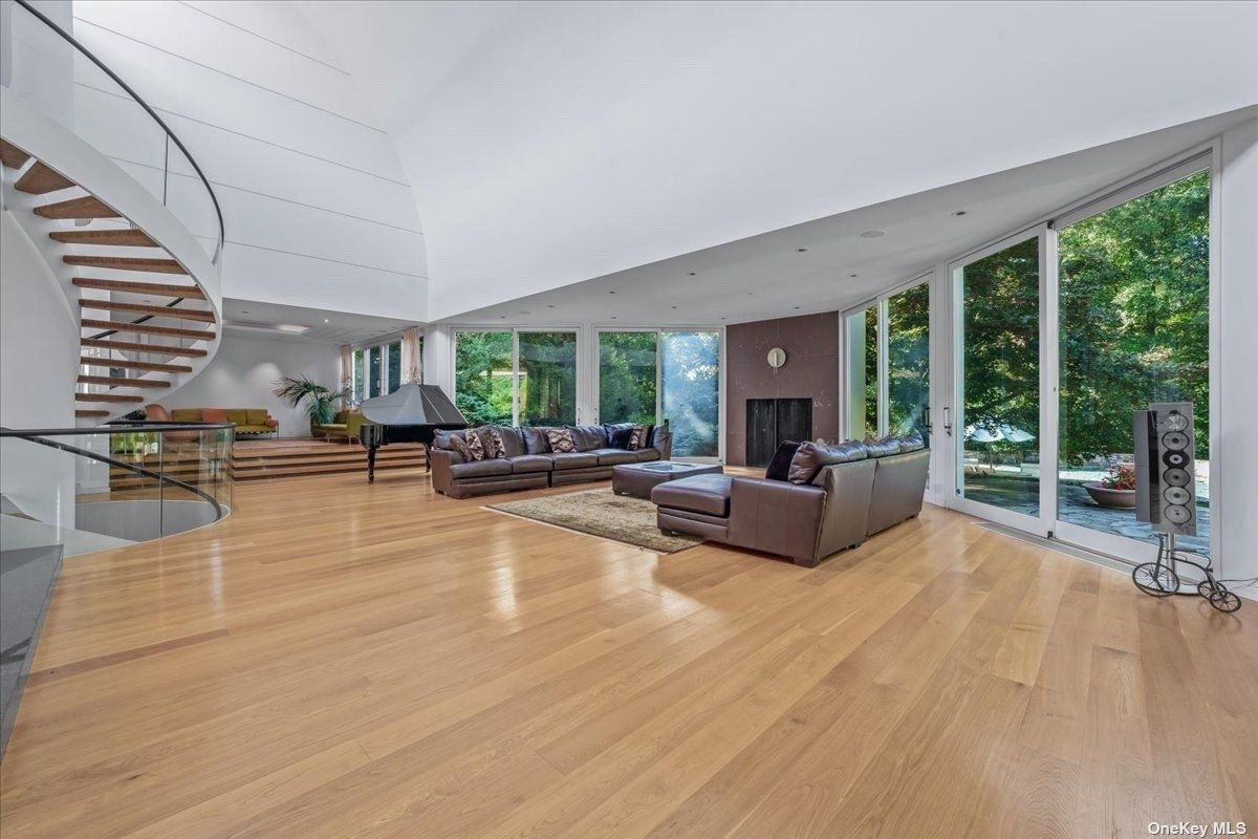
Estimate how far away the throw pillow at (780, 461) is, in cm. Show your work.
Edge pixels: (788, 440), (775, 480)
Physical size ≈ 31.7 cm
Size in the image = √((788 − 775)² + (480 − 440)²) = 42 px
Focal length ≈ 540 px
Depth = focal length × physical size / size in the image = 540 × 31.7 / 42 = 407.6 cm
